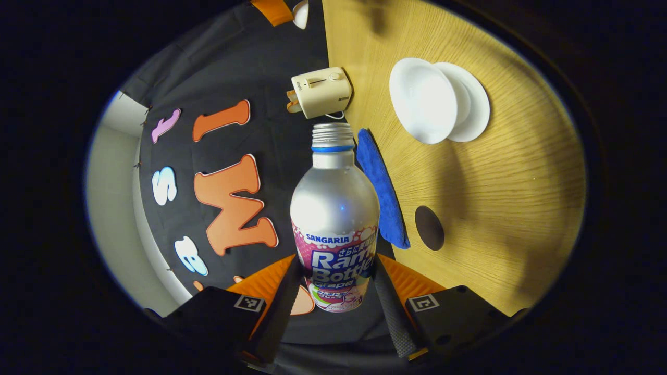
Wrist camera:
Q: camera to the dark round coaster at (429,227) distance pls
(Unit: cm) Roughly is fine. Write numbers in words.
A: Twenty-five centimetres.
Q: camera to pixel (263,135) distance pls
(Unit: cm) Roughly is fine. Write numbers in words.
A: Fifty-six centimetres.
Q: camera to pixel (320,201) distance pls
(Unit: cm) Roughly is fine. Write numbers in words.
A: Nine centimetres.
